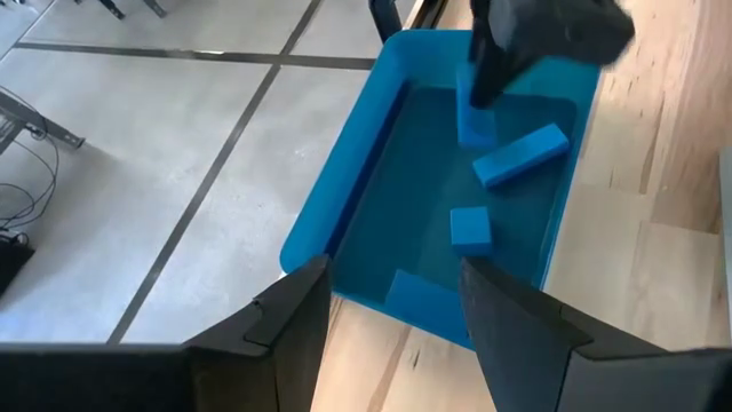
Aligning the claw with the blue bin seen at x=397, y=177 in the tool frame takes 1.7 cm right and 3.9 cm down.
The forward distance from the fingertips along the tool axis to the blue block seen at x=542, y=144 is 20.8 cm.
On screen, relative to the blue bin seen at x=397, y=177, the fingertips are lower.
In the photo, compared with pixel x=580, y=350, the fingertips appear higher.
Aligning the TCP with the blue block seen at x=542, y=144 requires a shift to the right.
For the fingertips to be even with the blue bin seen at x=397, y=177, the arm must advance 25.2 cm.
